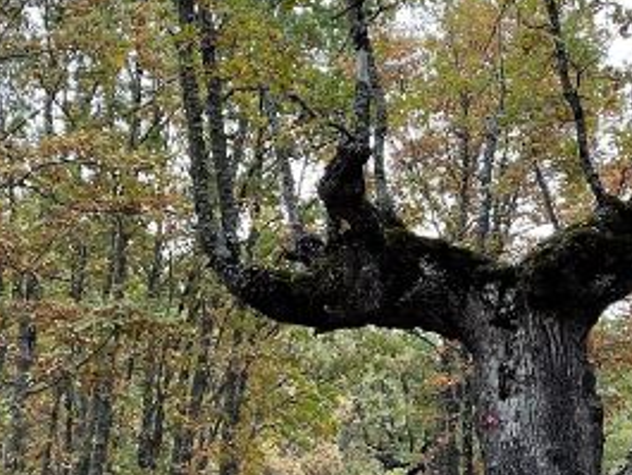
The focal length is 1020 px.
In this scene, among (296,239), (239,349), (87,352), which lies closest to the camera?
(296,239)

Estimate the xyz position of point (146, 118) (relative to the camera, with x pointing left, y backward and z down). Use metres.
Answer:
(3.72, -22.51, -2.57)

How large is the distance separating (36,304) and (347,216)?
27.5 feet

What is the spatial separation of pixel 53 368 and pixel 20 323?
3.58 feet

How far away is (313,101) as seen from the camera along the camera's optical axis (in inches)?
456

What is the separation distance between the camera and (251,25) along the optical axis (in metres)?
10.2

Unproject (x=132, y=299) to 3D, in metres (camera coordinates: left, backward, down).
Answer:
(3.31, -18.20, 1.13)

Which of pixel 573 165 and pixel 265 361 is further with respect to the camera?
pixel 265 361

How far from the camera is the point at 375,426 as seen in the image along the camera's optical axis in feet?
140

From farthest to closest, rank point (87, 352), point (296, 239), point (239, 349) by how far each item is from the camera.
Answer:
1. point (239, 349)
2. point (87, 352)
3. point (296, 239)

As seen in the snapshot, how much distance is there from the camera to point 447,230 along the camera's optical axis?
2092cm

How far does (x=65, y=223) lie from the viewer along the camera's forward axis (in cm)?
1671

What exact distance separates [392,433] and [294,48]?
3219 centimetres

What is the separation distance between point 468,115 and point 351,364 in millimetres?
6239

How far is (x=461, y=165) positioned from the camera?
2096 centimetres

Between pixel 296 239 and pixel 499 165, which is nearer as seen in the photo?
pixel 296 239

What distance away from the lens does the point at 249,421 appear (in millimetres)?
24562

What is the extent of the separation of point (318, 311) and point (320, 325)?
195 millimetres

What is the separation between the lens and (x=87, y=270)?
2379 centimetres

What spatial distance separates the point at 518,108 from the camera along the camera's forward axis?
688 inches

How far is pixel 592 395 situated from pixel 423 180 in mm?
10862

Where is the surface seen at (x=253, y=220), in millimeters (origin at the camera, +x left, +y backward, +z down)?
(1244, -20316, -305)
